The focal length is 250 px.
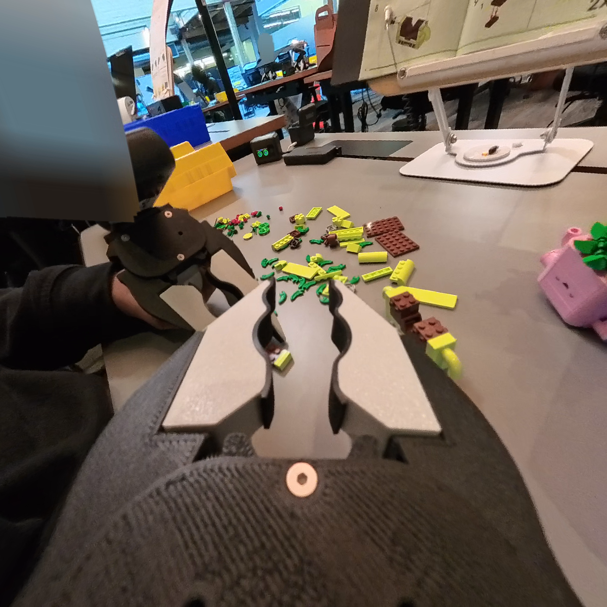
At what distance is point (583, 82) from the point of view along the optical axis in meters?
1.308

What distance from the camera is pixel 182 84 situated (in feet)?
12.024

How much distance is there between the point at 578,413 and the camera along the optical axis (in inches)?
5.89

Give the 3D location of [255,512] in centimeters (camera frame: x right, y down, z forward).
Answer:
(-0.9, 3.7, 4.5)

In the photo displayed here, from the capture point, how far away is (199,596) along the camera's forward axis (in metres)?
0.037

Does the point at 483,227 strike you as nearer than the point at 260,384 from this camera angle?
No

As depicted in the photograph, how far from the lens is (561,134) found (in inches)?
16.39

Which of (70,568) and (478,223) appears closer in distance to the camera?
(70,568)

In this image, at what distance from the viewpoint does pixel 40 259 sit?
0.855 m

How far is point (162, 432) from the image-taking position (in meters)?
0.062

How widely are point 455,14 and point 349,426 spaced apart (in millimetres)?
464

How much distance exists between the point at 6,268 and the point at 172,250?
1179 millimetres

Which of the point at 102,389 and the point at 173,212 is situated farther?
the point at 102,389

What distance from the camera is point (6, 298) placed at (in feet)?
0.906

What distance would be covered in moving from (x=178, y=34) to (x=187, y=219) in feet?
22.349

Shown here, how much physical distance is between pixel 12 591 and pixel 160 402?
178mm

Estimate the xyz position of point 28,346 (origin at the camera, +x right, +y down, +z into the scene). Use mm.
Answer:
(-297, 46, 275)

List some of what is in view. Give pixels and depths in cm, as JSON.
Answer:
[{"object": "booklet stand", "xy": [492, 164], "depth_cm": 38.4}, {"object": "yellow bin", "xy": [197, 177], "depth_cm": 55.7}]
